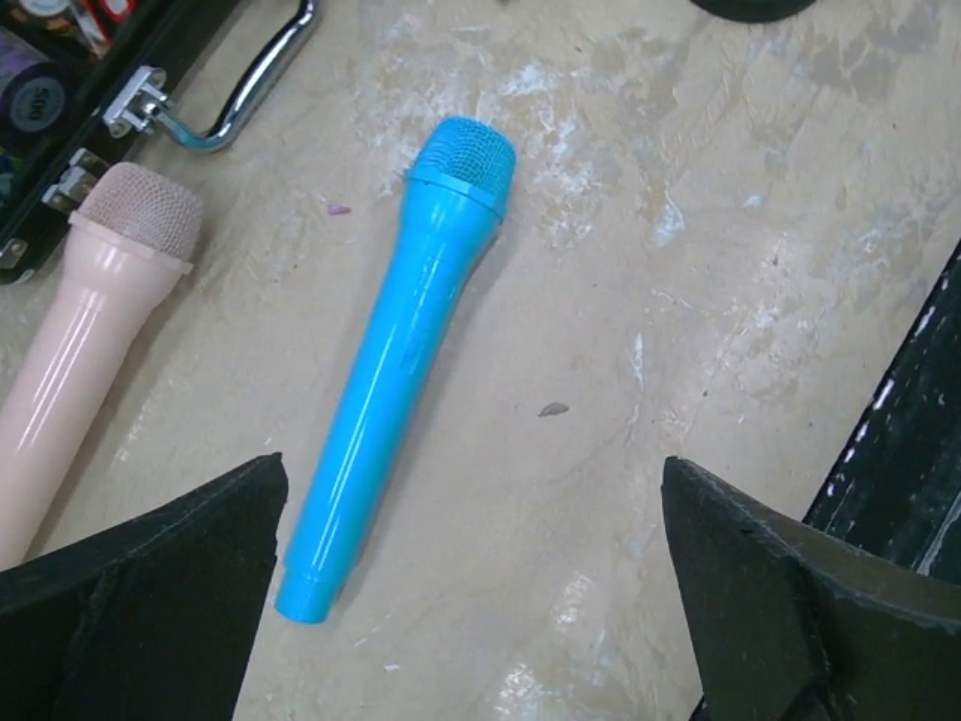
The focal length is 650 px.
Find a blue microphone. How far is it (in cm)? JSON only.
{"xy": [464, 164], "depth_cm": 27.3}
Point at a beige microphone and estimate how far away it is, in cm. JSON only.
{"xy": [138, 218], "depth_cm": 26.3}
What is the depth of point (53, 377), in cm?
26.7
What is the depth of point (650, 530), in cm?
32.4
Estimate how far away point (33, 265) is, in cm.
28.7
